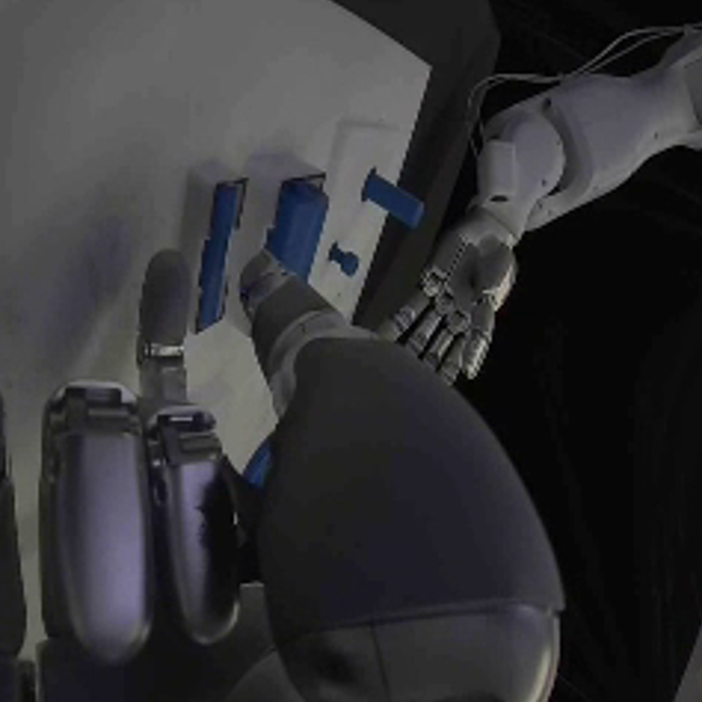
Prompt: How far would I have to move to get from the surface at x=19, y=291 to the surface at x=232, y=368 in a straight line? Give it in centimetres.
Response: Close to 15.1 centimeters.

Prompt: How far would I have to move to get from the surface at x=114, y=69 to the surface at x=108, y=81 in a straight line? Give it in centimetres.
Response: Close to 0.3 centimeters.

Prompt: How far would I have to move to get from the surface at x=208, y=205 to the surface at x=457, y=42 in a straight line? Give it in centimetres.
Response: Close to 37.9 centimeters.

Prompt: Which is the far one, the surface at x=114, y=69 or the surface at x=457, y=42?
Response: The surface at x=457, y=42 is further.

